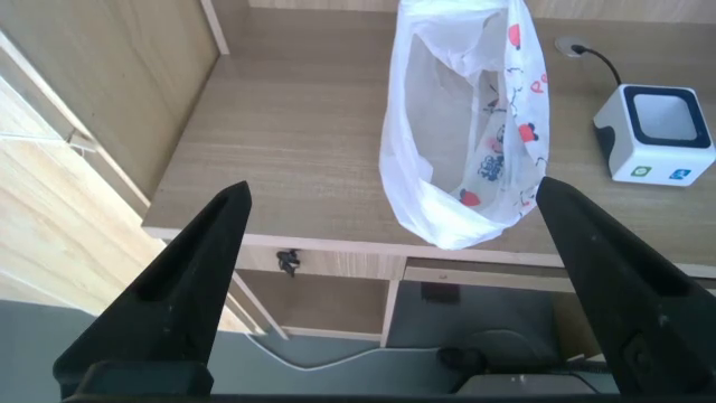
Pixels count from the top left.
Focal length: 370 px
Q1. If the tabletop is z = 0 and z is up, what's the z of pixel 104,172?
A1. 2.1 inches

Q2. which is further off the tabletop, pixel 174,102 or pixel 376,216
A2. pixel 174,102

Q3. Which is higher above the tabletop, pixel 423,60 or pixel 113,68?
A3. pixel 113,68

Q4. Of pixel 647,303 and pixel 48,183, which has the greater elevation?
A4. pixel 647,303

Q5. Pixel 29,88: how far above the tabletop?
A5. 6.5 inches

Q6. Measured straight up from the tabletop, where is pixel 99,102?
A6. 4.5 inches

